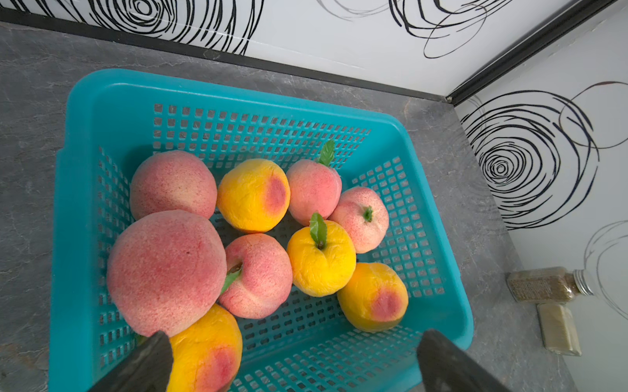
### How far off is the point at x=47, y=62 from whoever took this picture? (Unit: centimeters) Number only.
24.4

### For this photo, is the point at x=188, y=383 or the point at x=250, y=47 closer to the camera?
point at x=188, y=383

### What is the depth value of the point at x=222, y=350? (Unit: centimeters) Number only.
19.1

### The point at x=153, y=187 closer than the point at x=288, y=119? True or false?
True

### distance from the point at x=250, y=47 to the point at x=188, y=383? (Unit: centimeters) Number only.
41.8

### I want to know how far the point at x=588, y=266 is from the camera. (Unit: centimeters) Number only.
60.8

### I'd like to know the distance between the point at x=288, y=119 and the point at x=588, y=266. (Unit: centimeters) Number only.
72.8

